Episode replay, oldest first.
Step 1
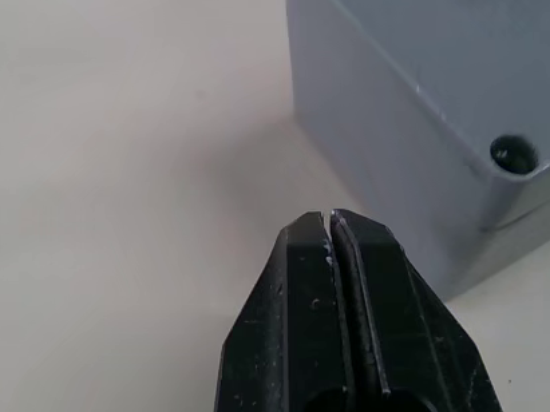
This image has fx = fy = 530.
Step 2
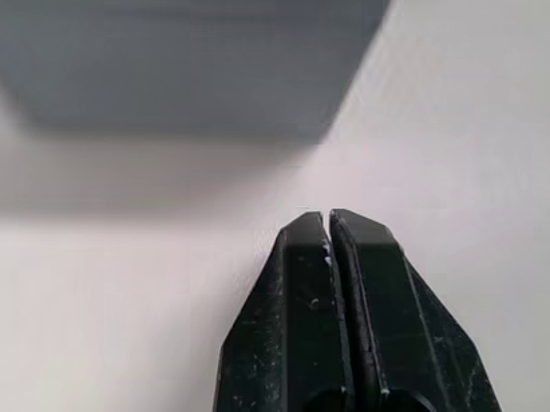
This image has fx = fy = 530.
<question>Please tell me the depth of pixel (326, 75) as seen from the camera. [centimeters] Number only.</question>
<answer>9.9</answer>
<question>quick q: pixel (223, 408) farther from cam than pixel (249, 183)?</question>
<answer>no</answer>
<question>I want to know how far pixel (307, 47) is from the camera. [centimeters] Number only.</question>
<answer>9.0</answer>
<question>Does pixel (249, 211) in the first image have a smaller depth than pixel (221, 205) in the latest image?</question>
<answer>no</answer>
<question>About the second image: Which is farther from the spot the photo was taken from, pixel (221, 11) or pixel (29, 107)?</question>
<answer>pixel (29, 107)</answer>
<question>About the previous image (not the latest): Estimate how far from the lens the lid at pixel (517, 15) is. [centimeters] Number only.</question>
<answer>10.2</answer>
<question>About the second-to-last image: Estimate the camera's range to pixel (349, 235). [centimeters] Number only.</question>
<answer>8.8</answer>
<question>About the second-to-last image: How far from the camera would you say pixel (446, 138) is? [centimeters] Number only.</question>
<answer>9.3</answer>
